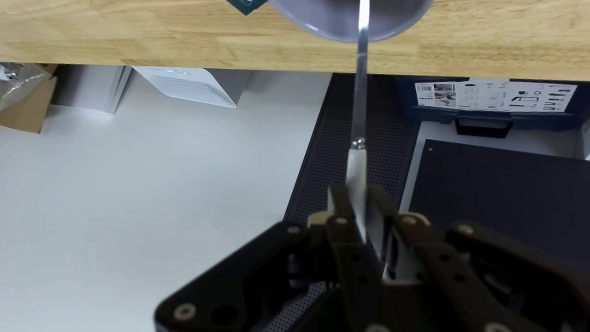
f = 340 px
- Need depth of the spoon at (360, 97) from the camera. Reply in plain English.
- Close to 16.1 cm.
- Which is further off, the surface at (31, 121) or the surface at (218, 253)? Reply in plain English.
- The surface at (31, 121) is the more distant one.
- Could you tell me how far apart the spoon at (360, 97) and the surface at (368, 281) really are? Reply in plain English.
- About 9.7 cm.
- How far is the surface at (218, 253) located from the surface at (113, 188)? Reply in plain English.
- Roughly 61.3 cm in a straight line.
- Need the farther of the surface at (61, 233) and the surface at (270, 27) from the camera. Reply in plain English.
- I'd go with the surface at (61, 233).
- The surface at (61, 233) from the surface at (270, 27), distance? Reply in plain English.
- About 150.7 cm.
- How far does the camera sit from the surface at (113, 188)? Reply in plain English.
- It's about 142.2 cm away.
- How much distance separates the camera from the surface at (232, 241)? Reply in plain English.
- The camera is 113.2 cm from the surface at (232, 241).
